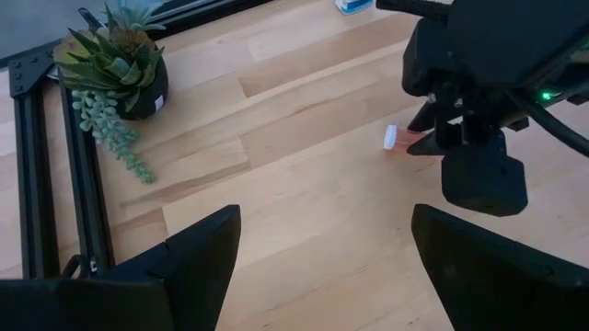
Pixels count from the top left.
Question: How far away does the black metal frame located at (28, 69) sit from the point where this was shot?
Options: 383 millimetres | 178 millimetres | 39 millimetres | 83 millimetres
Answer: 383 millimetres

